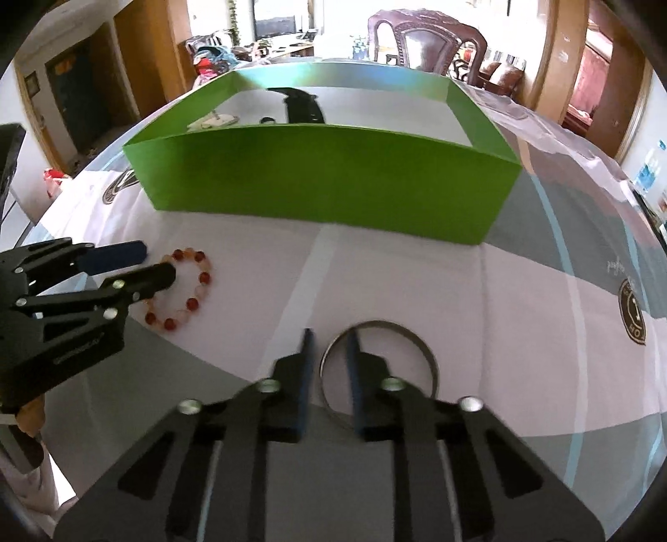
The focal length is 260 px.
Query: which of the box at pixel <333, 175> and pixel <387, 129> does the camera see from farther away
Answer in JSON.
Result: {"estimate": "pixel <387, 129>"}
Query: Under 400 mm from the camera, pixel <146, 222>? Answer in JSON.
Result: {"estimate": true}
Query: Looking at this photo, what's the depth of pixel <145, 423>? (Unit: mm) Answer in JSON.
Result: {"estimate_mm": 99}
